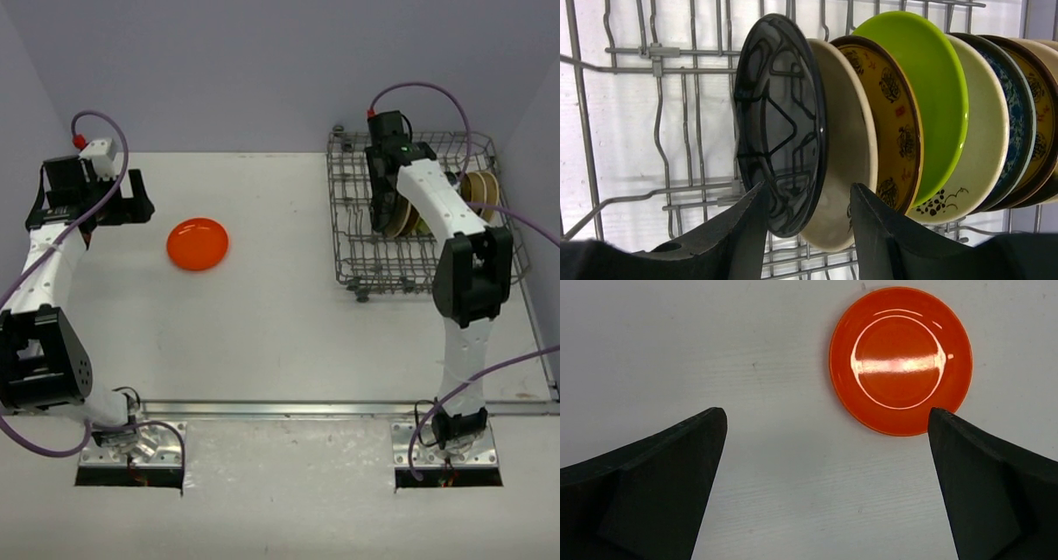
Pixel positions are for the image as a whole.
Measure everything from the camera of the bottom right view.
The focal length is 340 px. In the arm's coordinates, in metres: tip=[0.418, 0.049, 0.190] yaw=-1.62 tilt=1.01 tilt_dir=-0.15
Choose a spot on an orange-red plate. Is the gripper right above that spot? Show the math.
Orange-red plate: at (900, 359)
Spot straight below the gripper: (803, 416)
Gap right in the image ≈ 0.098 m
Gap up in the image ≈ 0.058 m
Image right, in the arm's axes = (cos(yaw), sin(yaw)) = (cos(-1.62), sin(-1.62)) = (-0.049, -0.999)
Image up, in the arm's axes = (-sin(yaw), cos(yaw)) = (0.999, -0.049)
Move = gap right × image right + gap up × image up = 0.098 × (-0.049, -0.999) + 0.058 × (0.999, -0.049) = (0.053, -0.101) m
Goal = tip + move = (0.418, 0.049) + (0.053, -0.101) = (0.471, -0.052) m
Length of the move = √(0.053² + (-0.101)²) = 0.114 m
Lined up (within 0.02 m)? 0.114 ≥ 0.02, so no
